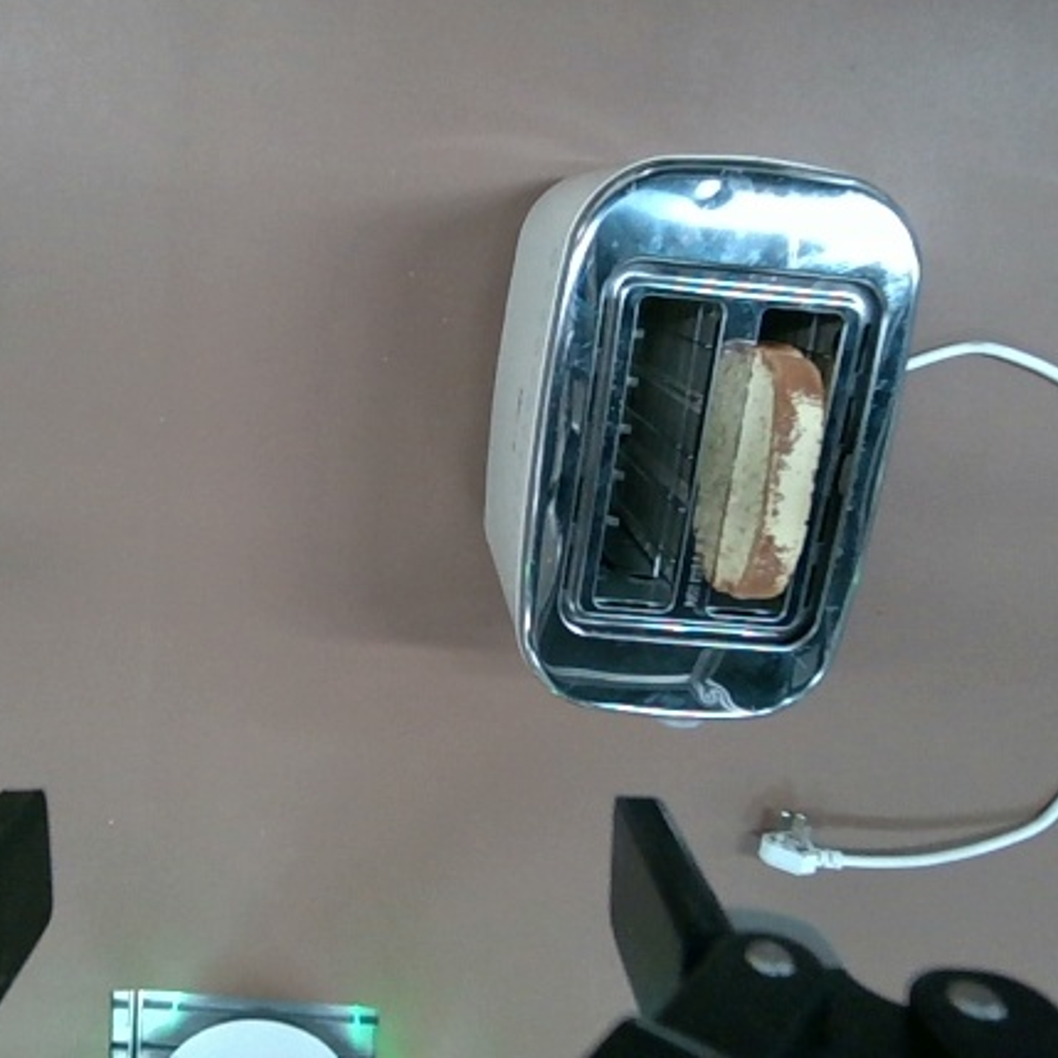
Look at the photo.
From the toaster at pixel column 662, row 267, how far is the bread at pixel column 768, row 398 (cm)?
They're about 6.8 cm apart.
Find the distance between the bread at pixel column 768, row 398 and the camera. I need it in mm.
Around 377 mm.
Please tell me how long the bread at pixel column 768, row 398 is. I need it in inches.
Estimated 4.1 in.
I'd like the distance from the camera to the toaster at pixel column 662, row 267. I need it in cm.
Its depth is about 39.0 cm.
